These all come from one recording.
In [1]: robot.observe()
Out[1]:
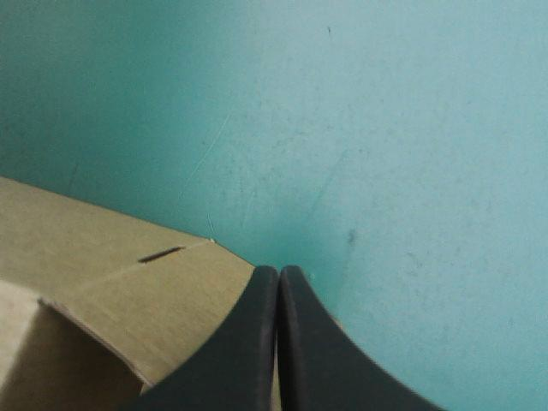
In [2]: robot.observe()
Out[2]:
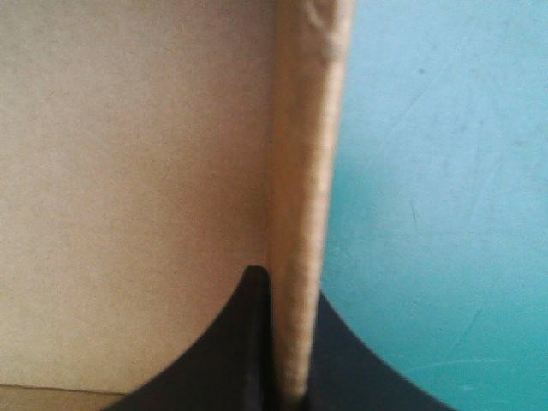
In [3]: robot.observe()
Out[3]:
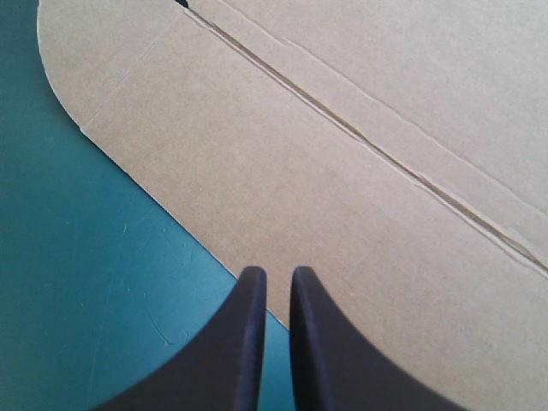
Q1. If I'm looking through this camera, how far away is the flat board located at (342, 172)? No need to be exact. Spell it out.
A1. Twenty-four centimetres.

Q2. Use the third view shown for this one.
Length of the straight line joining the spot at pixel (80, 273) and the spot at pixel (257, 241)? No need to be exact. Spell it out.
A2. Nine centimetres.

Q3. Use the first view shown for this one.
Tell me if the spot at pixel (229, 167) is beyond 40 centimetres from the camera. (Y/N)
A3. N.

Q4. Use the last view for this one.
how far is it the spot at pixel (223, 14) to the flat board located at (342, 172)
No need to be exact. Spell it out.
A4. Fourteen centimetres.

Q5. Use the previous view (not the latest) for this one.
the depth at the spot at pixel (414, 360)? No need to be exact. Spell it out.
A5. Eighteen centimetres.

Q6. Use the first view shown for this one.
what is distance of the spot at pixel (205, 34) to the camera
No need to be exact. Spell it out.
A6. Thirty centimetres.

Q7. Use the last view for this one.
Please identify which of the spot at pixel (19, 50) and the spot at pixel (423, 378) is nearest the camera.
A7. The spot at pixel (423, 378).

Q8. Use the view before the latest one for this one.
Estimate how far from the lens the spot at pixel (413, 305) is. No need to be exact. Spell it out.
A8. Eighteen centimetres.

